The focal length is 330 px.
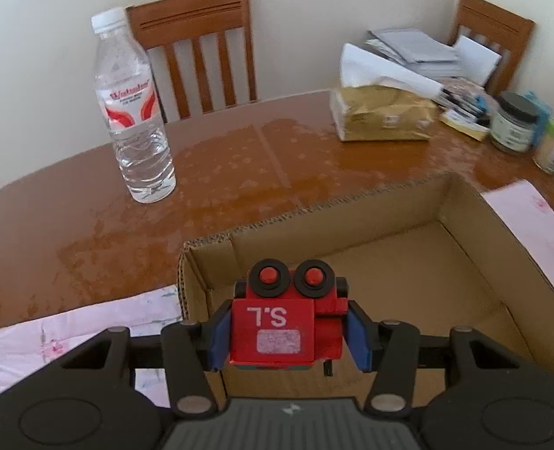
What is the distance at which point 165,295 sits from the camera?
28.2 centimetres

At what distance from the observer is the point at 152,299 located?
0.911 feet

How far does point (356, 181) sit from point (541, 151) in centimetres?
31.4

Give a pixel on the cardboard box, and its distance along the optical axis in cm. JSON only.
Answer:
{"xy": [406, 198], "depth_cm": 26.9}

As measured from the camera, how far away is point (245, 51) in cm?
97.5

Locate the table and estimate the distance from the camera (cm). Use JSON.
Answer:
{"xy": [229, 158], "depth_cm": 41.5}

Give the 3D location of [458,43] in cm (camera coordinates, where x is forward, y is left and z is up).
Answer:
(103.6, -72.7, 74.5)

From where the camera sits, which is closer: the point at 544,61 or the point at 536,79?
the point at 544,61

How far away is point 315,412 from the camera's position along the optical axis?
0.056 metres

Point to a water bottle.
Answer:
(134, 109)

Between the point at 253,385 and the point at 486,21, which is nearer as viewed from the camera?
the point at 253,385

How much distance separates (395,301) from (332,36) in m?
1.131

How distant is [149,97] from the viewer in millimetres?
289

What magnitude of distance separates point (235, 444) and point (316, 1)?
1237 mm

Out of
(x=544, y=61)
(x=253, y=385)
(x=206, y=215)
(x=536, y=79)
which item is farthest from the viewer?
(x=536, y=79)

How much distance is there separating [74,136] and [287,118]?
0.940 metres

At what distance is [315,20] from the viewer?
1014 mm

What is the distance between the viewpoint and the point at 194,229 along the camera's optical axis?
338 millimetres

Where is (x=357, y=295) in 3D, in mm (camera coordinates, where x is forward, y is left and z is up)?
(261, -66, -58)

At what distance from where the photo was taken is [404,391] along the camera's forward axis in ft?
0.202

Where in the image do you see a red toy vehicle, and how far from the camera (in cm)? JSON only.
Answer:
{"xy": [286, 322], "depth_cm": 12.9}
